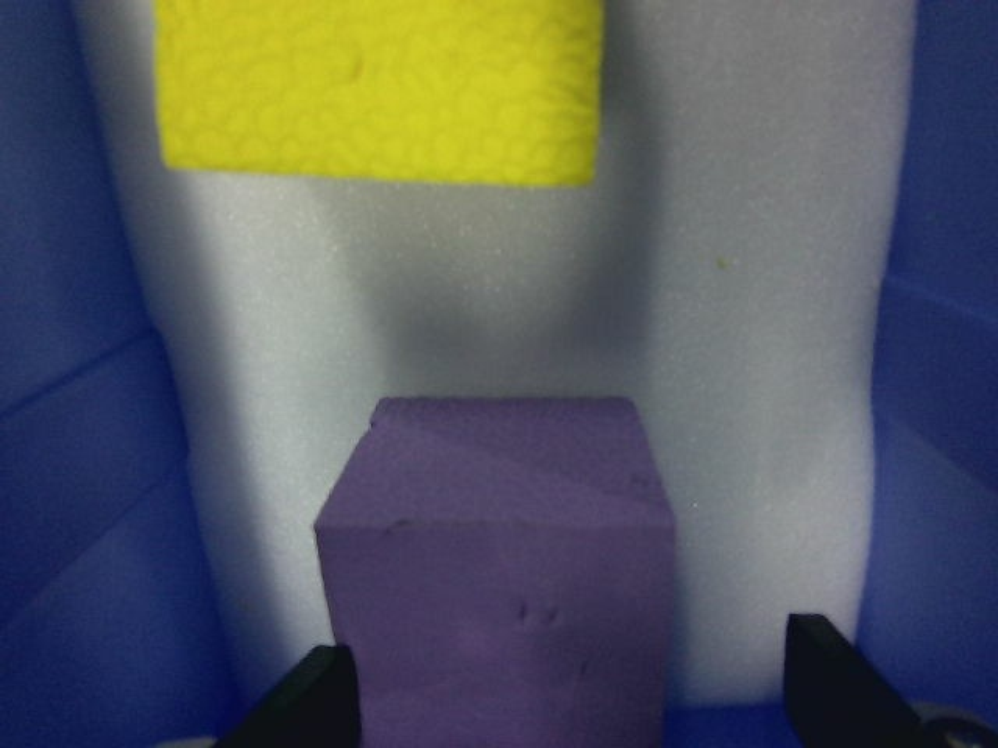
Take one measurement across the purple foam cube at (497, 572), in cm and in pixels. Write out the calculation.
Actual size ≈ 6.2 cm
Edge pixels: (322, 572), (674, 572)
Size in the image = 674 − 322 = 352 px
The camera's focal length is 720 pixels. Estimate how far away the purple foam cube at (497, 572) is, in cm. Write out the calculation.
Distance = focal length × actual size / size in the image = 720 × 6.2 / 352 = 12.7 cm
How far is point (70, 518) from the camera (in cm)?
14.2
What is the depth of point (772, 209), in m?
0.16
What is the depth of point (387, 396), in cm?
17.8
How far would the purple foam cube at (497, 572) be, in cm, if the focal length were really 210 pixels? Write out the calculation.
Distance = focal length × actual size / size in the image = 210 × 6.2 / 352 = 3.7 cm
